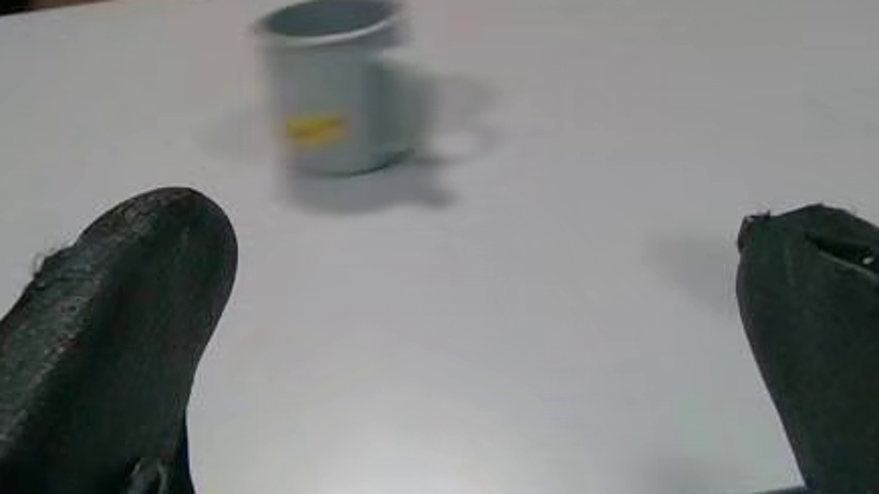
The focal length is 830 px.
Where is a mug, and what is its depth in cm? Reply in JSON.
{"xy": [337, 101], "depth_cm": 41.3}
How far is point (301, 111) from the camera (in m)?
0.418
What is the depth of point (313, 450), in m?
0.277
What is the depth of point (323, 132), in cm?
42.2
